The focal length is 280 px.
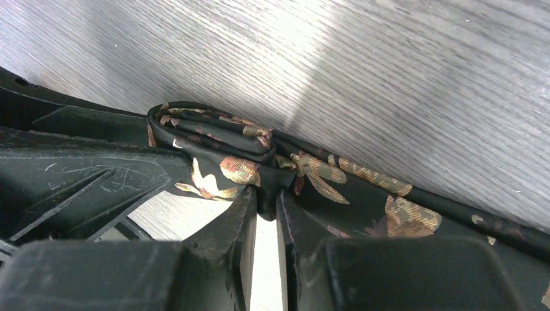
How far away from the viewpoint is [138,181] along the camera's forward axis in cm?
13.7

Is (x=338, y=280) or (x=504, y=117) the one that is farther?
(x=504, y=117)

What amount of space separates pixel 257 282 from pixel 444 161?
170 mm

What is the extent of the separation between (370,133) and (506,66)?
48 millimetres

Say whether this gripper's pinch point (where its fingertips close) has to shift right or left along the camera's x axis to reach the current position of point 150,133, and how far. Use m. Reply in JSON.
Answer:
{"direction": "left", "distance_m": 0.059}

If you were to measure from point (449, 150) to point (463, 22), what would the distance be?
4.5 cm

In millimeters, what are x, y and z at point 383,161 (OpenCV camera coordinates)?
(48, 1, 121)

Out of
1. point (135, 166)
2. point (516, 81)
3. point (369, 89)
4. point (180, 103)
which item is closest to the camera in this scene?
point (516, 81)

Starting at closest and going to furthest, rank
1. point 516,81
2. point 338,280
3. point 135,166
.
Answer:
point 338,280 < point 516,81 < point 135,166

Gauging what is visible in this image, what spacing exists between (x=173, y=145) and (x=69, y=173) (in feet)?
0.145

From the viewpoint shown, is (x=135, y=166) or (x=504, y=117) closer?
(x=504, y=117)

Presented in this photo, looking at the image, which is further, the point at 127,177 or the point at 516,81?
the point at 127,177

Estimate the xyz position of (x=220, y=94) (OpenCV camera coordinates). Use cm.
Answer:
(-2.7, -3.4, 14.6)

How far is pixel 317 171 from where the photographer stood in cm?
12.8

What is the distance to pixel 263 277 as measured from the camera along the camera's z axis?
0.214 meters

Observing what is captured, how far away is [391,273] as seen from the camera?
0.032 metres

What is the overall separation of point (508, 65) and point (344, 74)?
2.02 inches

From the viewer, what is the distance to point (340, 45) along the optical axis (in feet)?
0.349

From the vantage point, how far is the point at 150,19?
14.4cm

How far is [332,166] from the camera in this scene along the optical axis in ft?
0.417

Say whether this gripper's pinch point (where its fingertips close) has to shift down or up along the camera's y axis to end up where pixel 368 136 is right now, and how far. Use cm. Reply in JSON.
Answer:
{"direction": "up", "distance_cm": 2.8}

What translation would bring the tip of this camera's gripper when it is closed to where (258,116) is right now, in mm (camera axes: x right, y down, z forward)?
(-4, -39, -8)

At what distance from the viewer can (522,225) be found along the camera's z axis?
0.105 metres

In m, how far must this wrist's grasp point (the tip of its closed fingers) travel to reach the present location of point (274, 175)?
0.022

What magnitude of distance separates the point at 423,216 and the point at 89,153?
14.1cm

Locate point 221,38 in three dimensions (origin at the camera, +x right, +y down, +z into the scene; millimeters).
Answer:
(-23, -56, 130)

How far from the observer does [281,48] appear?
0.387 ft
